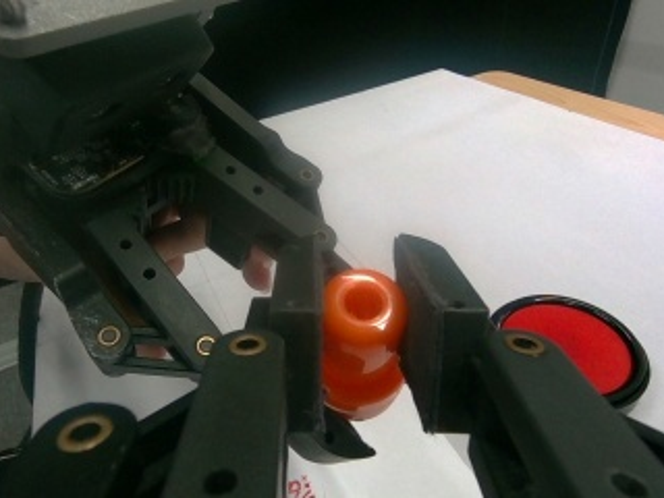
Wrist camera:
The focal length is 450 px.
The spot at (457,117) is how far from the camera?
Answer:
Approximately 464 millimeters
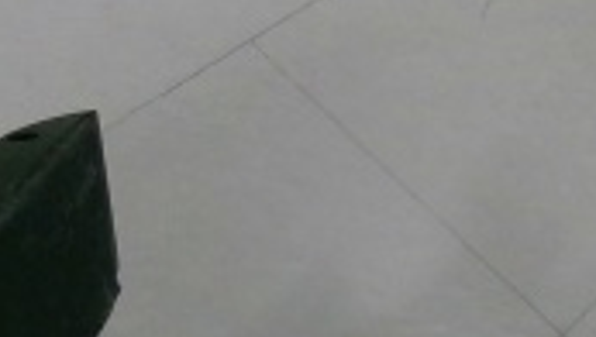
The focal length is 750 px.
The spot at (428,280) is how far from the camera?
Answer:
Approximately 138 millimeters
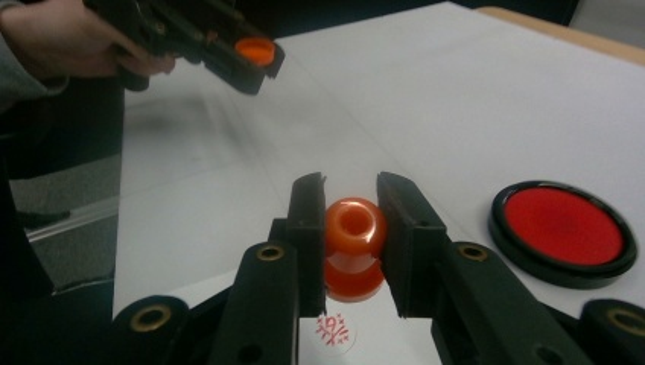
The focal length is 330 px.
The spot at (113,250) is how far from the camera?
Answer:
Approximately 1017 millimeters
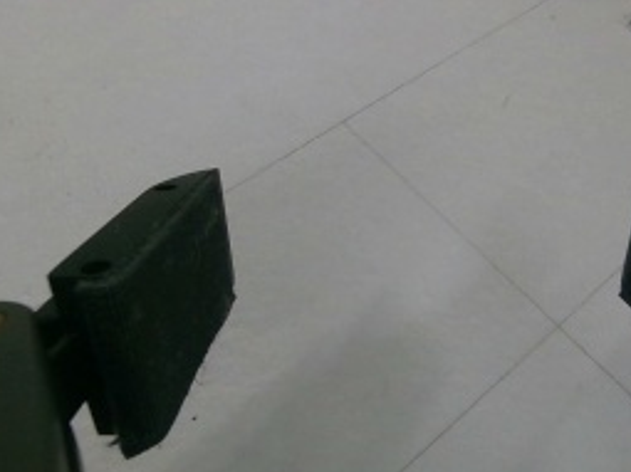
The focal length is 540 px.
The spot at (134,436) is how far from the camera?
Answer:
Approximately 80 millimeters
